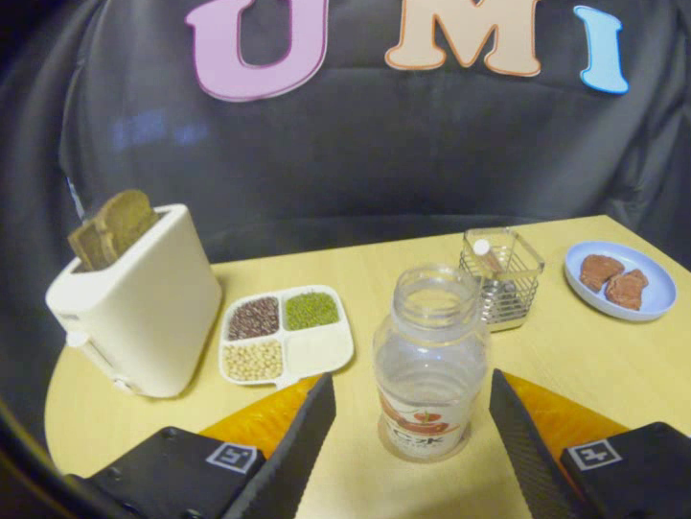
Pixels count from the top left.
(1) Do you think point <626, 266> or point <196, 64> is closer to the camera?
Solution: Point <626, 266> and point <196, 64> differ in depth, and the closer of them is point <626, 266>.
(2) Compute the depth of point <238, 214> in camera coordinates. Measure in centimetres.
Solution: In this image, the depth of point <238, 214> is roughly 61.0 centimeters.
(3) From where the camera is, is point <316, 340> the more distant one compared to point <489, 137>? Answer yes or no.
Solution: no
